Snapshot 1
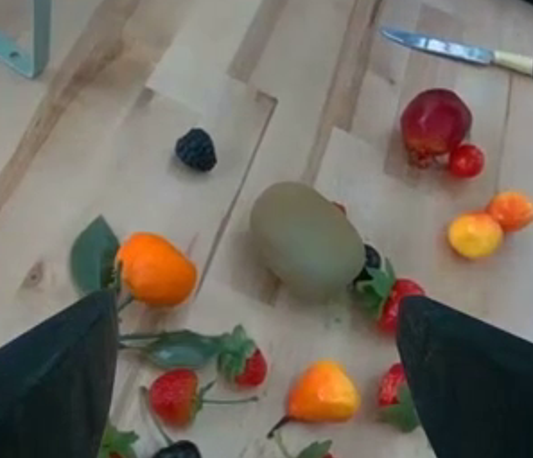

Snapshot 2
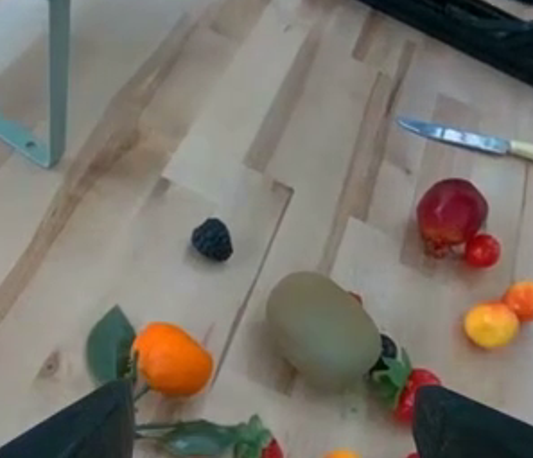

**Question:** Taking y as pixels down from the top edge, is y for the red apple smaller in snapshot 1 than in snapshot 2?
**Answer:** yes

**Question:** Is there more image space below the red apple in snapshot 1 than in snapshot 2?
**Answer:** yes

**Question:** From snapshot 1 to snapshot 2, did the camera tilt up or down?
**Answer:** up

